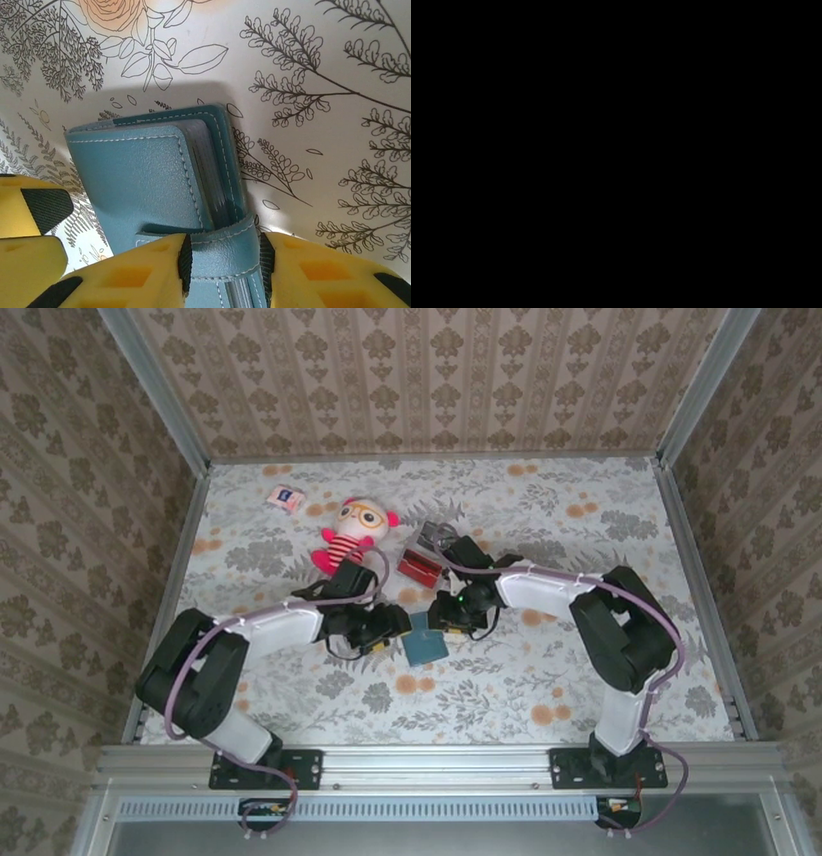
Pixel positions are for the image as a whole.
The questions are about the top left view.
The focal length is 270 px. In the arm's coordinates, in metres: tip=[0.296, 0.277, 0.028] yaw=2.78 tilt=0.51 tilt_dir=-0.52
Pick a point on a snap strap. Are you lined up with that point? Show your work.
Snap strap: pixel (221, 253)
Where the gripper would land: (226, 245)
Gap right in the picture ~ -0.002 m
Gap up in the picture ~ -0.003 m
Picture right, in the arm's axes = (cos(yaw), sin(yaw)) = (cos(2.78), sin(2.78)) = (-0.935, 0.354)
Picture up, in the arm's axes = (-sin(yaw), cos(yaw)) = (-0.354, -0.935)
Move = gap right * picture right + gap up * picture up = -0.002 * (-0.935, 0.354) + (-0.003) * (-0.354, -0.935) = (0.003, 0.002) m
Goal = tip + move = (0.296, 0.277) + (0.003, 0.002) = (0.299, 0.279) m
Distance to move = sqrt(0.003**2 + 0.002**2) = 0.004 m
Lined up (within 0.02 m)? 0.004 < 0.02, so yes
